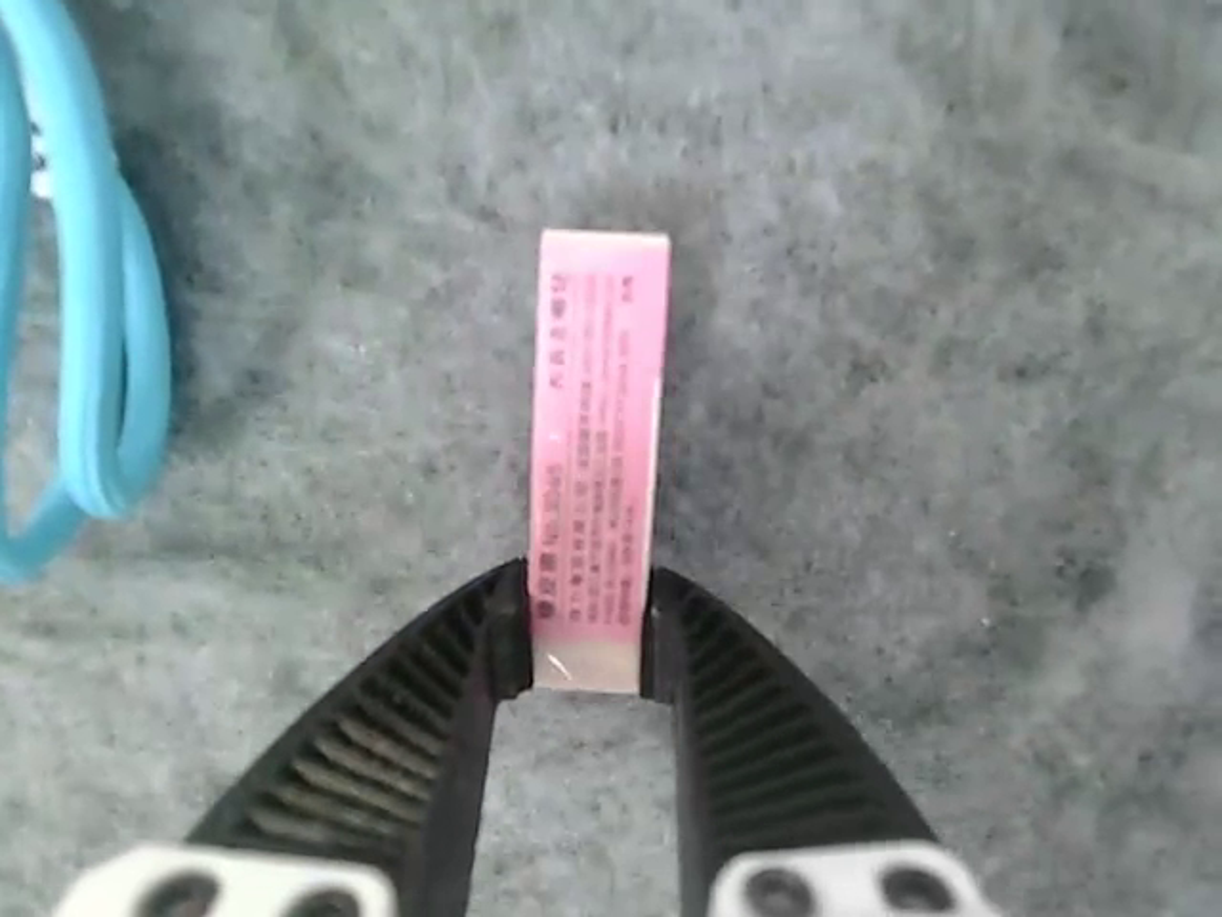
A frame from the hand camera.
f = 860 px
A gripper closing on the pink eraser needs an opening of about 17 mm.
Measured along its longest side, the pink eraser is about 62 mm.
